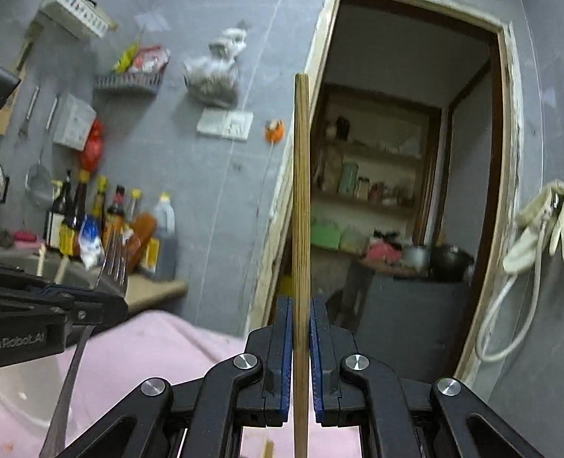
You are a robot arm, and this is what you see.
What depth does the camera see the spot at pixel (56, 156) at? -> approximately 0.777 m
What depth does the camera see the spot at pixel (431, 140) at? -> approximately 1.910 m
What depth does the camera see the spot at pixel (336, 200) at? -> approximately 2.140 m
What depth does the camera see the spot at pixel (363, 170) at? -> approximately 2.118 m
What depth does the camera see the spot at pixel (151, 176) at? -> approximately 0.904 m
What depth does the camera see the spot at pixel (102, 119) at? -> approximately 0.944 m
